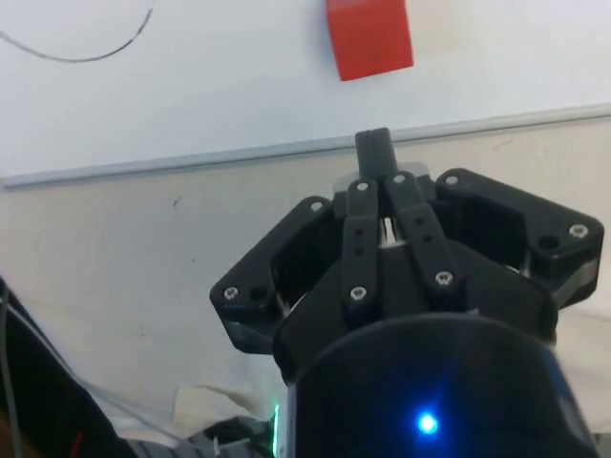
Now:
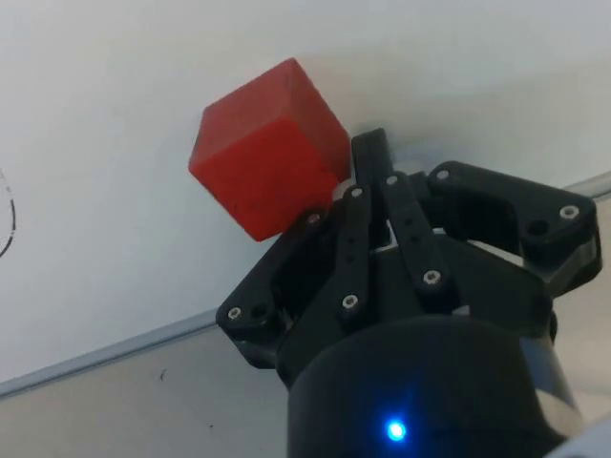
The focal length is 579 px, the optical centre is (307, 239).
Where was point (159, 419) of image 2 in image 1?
[154, 243]
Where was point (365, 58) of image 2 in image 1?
out of view
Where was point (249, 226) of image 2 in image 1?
[341, 66]
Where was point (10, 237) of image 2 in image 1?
[131, 39]
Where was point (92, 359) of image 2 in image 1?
[135, 167]
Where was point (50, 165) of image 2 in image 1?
out of view
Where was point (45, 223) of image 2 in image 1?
[163, 37]
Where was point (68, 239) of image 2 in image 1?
[173, 56]
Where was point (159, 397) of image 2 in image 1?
[165, 222]
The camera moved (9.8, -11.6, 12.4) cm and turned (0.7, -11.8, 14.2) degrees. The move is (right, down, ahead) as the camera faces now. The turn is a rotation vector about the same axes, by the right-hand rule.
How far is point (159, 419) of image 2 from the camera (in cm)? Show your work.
Same point in image 1: (154, 243)
Lens distortion: small
With the camera's turn undone = (154, 243) rotated by (-0.7, 11.8, -14.2) degrees = (282, 272)
Parallax in y = 272 - 419 = -147 px
Pixels from centre = 272 - 239 = 33 px
Depth = (focal length · move down - pixels from centre · move ahead) / parallax = (579 · (-11.6) - 33 · 12.4) / (-147) = (-6716.4 - 409.2) / (-147) = -7125.6 / (-147) = 48.5 cm
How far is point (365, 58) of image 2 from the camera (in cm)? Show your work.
Same point in image 1: out of view, so can't triangulate
Estimated depth ≈ 25.2 cm
